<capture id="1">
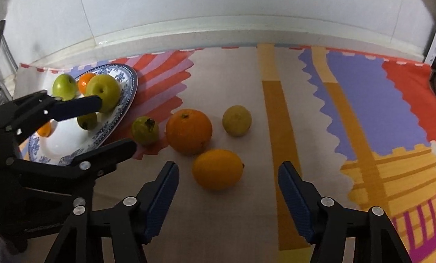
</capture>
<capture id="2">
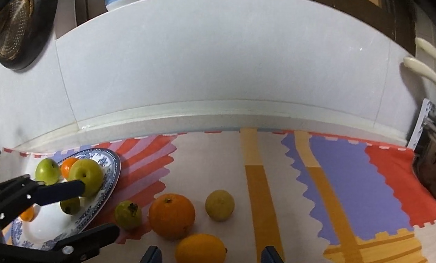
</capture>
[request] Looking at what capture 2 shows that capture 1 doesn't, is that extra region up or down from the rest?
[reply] up
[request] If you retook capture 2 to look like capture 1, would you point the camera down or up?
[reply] down
